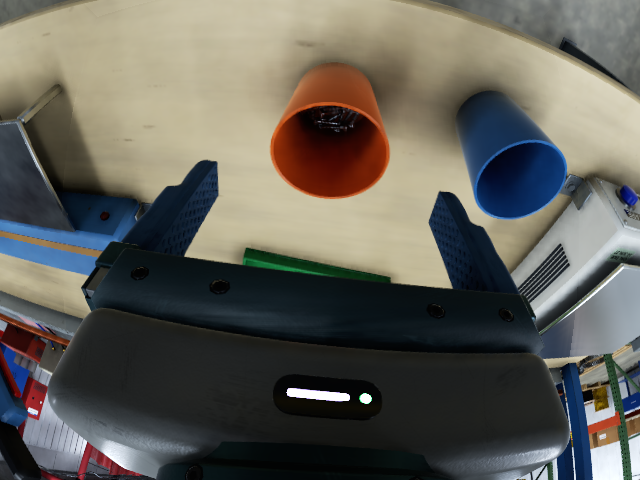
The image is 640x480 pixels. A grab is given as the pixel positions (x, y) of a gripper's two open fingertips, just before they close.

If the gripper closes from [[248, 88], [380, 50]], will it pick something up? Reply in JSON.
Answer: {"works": false, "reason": "slips"}

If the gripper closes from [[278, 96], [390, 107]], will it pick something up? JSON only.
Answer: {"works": true}

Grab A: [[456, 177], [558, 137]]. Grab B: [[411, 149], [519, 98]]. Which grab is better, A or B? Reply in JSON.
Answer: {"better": "A", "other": "slips"}

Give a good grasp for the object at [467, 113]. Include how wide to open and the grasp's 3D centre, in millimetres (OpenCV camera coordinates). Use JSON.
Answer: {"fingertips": [[460, 184], [556, 129]], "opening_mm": 90, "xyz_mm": [142, -62, 215]}

